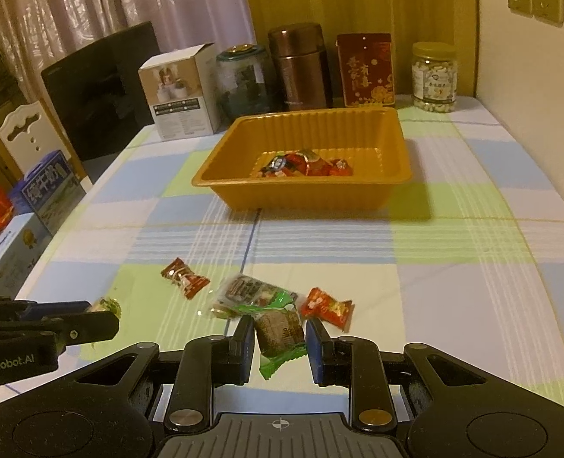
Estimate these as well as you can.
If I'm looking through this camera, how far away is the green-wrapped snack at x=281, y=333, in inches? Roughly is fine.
I'd estimate 5 inches.

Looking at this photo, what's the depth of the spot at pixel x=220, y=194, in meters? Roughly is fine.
It's 0.42 meters away.

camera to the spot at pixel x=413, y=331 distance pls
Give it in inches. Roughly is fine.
The depth is 10 inches.

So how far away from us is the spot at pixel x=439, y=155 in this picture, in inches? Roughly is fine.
Estimated at 18 inches.

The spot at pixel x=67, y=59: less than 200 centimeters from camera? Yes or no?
Yes.

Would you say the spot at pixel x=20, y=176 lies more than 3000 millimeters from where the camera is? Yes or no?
No.

